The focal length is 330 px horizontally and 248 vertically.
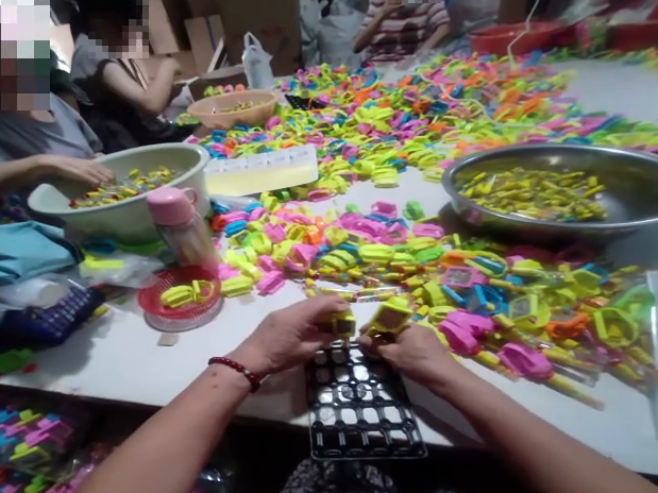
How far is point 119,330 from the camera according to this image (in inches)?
19.16

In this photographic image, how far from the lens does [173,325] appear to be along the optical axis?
498mm

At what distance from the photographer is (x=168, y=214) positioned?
0.50 metres

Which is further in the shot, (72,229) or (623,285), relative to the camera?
(72,229)

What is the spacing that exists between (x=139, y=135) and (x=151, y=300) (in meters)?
1.21

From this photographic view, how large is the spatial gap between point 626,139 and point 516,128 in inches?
9.87

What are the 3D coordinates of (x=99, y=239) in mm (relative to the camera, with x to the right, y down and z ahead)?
(-411, -19, 555)

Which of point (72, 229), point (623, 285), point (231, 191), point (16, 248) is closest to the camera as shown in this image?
point (16, 248)

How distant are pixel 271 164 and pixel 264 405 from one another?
30.42 inches

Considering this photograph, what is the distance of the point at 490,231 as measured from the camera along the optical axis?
0.63 meters

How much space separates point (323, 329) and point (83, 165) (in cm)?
66.7

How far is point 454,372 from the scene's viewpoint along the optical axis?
0.33 meters

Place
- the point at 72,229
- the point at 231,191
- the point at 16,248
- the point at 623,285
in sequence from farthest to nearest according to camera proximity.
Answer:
1. the point at 231,191
2. the point at 72,229
3. the point at 623,285
4. the point at 16,248

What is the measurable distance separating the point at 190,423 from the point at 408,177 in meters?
0.87

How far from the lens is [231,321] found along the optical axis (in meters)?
0.51

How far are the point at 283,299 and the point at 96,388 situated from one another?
32.9cm

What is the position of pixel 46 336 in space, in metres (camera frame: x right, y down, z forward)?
(-0.439, 0.181, 0.437)

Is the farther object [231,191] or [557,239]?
[231,191]

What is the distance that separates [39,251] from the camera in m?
0.39

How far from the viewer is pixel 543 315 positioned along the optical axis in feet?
1.45

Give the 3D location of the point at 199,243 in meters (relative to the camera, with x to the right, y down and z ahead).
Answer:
(-0.228, -0.007, 0.565)

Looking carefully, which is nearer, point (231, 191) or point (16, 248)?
point (16, 248)

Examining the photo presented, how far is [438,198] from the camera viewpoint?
864 millimetres
